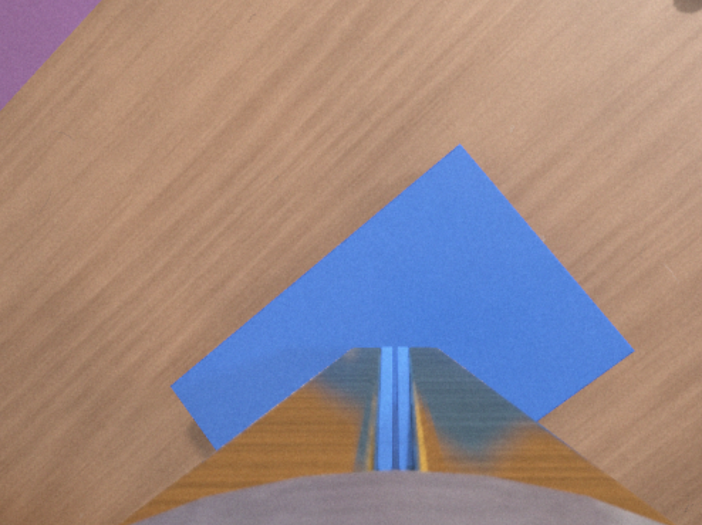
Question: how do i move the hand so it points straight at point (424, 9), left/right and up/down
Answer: Right 9mm / up 63mm

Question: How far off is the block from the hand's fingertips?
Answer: 26mm

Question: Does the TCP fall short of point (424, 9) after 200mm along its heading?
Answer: No

